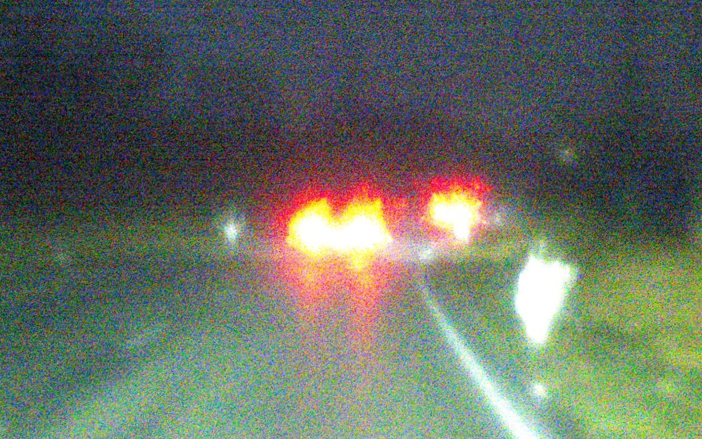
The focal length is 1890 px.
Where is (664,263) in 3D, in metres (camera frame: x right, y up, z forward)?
(5.41, -0.75, 32.62)

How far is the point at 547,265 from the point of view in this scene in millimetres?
21773

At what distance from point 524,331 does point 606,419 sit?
8366 millimetres

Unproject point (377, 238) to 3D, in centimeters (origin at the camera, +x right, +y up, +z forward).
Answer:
(67, -47, 4692)

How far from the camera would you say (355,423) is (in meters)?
13.7

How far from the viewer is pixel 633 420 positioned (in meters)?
13.3

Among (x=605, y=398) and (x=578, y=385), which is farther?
(x=578, y=385)

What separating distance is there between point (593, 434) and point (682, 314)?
14098mm

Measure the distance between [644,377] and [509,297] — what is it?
16.0ft

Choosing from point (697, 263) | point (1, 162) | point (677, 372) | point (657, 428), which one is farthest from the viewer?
point (1, 162)

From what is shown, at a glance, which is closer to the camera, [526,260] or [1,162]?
[526,260]

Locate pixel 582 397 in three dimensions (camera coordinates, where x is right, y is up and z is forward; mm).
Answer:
(1909, -1460, 15583)

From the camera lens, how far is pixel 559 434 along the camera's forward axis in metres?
12.9

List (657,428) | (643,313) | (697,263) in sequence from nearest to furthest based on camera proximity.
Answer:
(657,428), (643,313), (697,263)

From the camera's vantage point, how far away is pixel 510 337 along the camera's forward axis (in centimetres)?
2215

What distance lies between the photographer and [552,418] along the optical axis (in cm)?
1418

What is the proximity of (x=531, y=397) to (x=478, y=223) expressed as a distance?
61640mm

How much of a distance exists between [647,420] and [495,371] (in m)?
4.69

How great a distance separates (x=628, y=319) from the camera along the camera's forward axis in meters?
27.5

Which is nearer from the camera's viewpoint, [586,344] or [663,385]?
[663,385]

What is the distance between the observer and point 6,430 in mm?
12967

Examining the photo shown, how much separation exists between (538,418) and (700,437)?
1767 millimetres

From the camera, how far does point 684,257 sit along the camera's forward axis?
1318 inches
